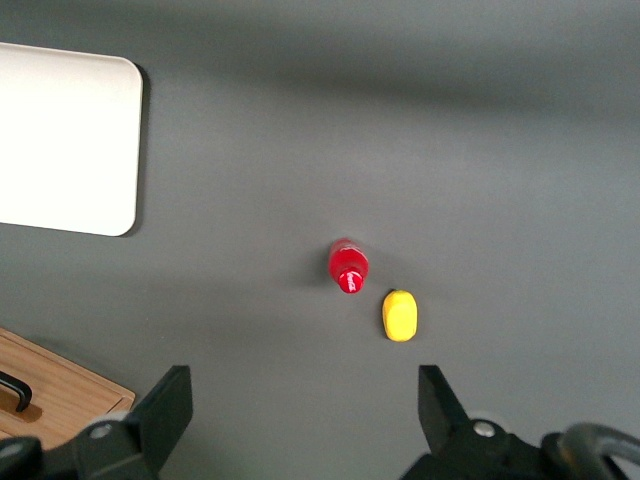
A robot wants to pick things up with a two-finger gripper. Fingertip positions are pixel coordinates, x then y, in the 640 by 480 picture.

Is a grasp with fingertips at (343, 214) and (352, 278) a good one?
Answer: No

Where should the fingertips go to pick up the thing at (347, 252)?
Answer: [[327, 275], [369, 264]]

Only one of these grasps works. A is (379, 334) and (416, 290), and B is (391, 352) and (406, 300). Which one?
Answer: A

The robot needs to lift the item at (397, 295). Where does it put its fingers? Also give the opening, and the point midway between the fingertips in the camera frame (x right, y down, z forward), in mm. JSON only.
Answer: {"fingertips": [[375, 312], [420, 312]], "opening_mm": 69, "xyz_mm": [113, 112, 598]}

